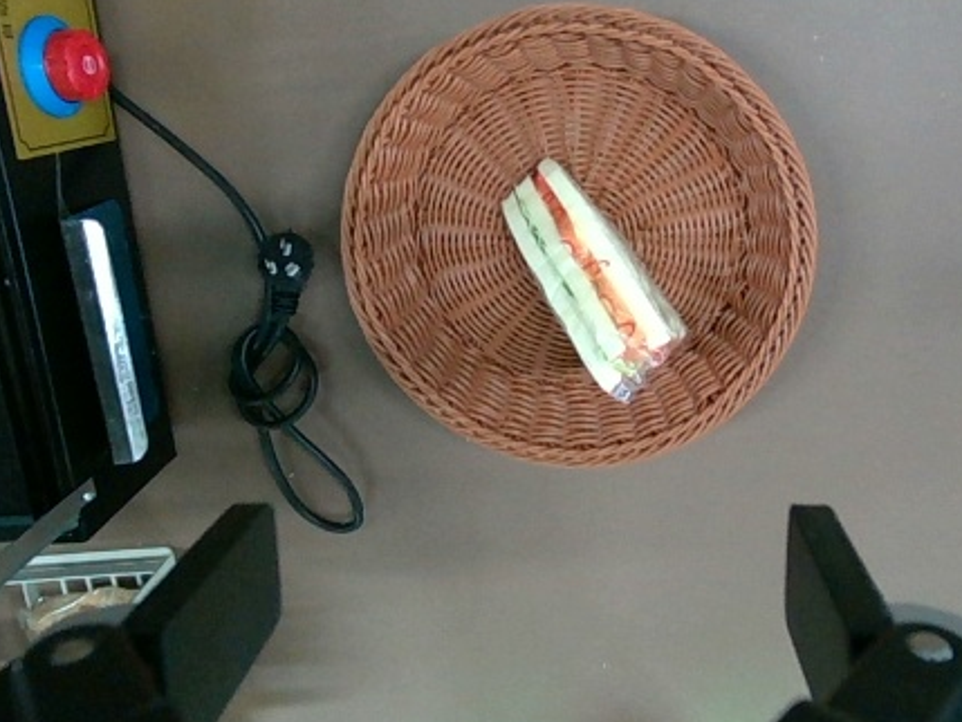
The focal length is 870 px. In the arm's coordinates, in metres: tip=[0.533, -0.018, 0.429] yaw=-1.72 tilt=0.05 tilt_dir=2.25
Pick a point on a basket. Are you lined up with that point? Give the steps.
Basket: pixel (431, 117)
Going straight down, the gripper lands at: (603, 191)
Error right in the picture ≈ -0.106 m
Error up in the picture ≈ 0.050 m
Picture right, in the arm's axes = (cos(yaw), sin(yaw)) = (cos(-1.72), sin(-1.72)) = (-0.149, -0.989)
Picture up, in the arm's axes = (-sin(yaw), cos(yaw)) = (0.989, -0.149)
Move = error right × picture right + error up × picture up = -0.106 × (-0.149, -0.989) + 0.050 × (0.989, -0.149) = (0.065, 0.097) m
New position = tip + move = (0.533, -0.018) + (0.065, 0.097) = (0.598, 0.079) m
Distance to move = √(0.065² + 0.097²) = 0.117 m
Lined up (within 0.02 m)? 0.117 ≥ 0.02, so no
